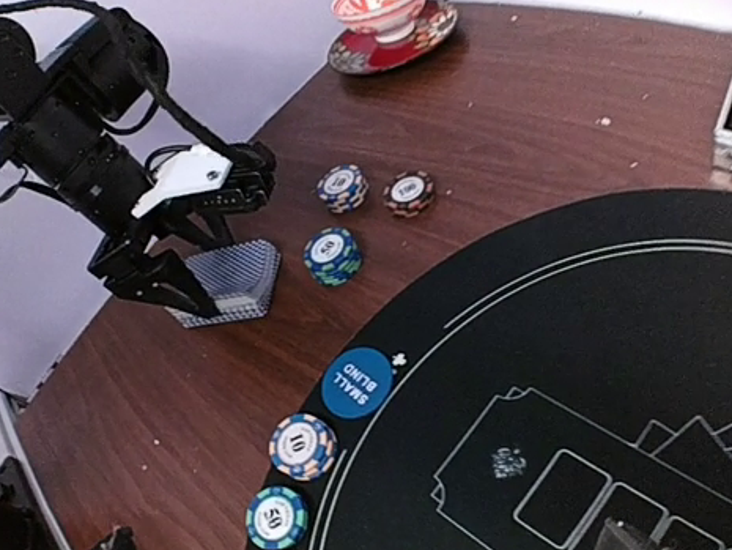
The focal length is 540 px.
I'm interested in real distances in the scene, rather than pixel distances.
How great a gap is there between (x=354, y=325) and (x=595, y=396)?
0.558ft

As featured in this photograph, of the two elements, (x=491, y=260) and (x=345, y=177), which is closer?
(x=491, y=260)

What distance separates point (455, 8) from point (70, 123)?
0.472 m

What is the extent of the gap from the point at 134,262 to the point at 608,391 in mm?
312

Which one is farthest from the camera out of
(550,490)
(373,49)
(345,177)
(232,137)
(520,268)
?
(232,137)

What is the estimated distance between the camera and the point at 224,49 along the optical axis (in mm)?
583

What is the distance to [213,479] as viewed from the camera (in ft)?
1.112

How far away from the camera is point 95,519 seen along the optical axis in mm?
356

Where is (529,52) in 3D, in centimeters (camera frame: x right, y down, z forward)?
(16.2, -22.0, 48.2)

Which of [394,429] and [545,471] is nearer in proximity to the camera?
[545,471]

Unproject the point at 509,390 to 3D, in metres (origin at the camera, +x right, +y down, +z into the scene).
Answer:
(0.082, 0.066, 0.295)

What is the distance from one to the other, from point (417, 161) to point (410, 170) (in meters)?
0.012

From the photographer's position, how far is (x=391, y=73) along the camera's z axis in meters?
0.549

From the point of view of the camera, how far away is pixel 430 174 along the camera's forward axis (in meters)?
0.431

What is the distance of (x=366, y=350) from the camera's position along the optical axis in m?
0.346

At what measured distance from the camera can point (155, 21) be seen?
512mm

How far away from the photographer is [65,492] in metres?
0.384

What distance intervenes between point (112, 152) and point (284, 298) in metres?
0.171

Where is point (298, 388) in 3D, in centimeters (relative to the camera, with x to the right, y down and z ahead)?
(-4.6, 7.7, 35.8)

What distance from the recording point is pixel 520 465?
0.267m

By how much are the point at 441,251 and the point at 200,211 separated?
16.9cm

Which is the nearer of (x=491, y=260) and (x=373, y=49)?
(x=491, y=260)

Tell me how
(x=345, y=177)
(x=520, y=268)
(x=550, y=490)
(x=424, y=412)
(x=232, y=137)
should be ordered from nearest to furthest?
1. (x=550, y=490)
2. (x=424, y=412)
3. (x=520, y=268)
4. (x=345, y=177)
5. (x=232, y=137)
